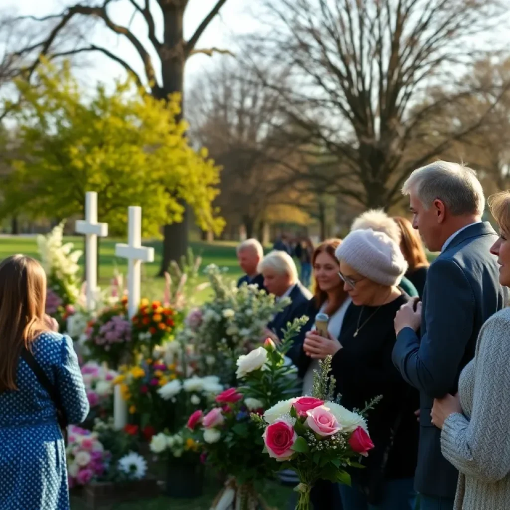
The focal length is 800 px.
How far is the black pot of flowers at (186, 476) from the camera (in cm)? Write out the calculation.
Opposite edges: (186, 454), (186, 498)
True span ≈ 31.3 cm
Span in pixels = 498 − 454 = 44 px
Depth = focal length × true span ÷ span in pixels = 800 × 31.3 ÷ 44 = 569.1 cm
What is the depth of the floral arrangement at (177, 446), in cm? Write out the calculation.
Opposite edges: (149, 449), (198, 444)
True span ≈ 34.1 cm
Span in pixels = √((198 − 149)² + (449 − 444)²) = 49 px
Depth = focal length × true span ÷ span in pixels = 800 × 34.1 ÷ 49 = 556.7 cm
